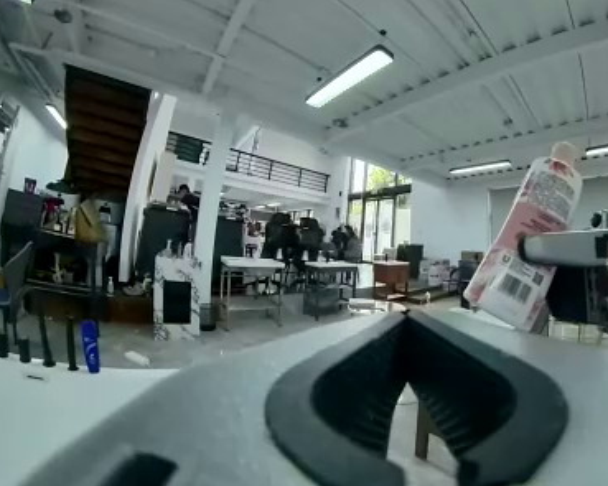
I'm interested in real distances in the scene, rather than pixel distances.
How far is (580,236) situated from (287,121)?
379.3 centimetres

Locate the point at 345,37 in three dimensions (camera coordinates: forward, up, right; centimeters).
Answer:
(172.9, 179.2, 23.4)

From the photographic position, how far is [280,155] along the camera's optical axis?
6.626 m

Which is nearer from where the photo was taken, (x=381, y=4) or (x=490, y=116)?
(x=381, y=4)

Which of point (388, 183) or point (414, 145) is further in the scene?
point (388, 183)

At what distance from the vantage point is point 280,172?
6.622 metres

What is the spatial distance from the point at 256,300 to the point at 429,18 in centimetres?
364.6

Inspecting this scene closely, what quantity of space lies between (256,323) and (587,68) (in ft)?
15.684

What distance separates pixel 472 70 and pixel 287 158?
5.412 m

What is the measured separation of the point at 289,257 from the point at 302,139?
1819 millimetres

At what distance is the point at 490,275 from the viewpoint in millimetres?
183

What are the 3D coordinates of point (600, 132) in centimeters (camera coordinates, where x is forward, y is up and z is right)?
(145.3, 128.7, 368.9)

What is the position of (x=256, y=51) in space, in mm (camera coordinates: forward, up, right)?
(2177, 1875, -622)

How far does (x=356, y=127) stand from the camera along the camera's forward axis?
10.176ft

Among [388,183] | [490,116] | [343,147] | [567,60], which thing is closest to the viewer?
[567,60]

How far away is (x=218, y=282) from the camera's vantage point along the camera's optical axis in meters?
3.528

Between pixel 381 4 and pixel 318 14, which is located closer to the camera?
pixel 381 4

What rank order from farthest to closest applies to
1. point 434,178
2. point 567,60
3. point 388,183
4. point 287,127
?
point 388,183 > point 434,178 > point 287,127 > point 567,60

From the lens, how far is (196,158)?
8.305m

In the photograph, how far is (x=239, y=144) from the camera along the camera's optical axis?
7595mm

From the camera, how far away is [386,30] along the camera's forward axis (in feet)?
4.980

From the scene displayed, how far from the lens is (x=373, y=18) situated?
1.434m

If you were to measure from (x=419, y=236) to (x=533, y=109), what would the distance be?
407.7 cm
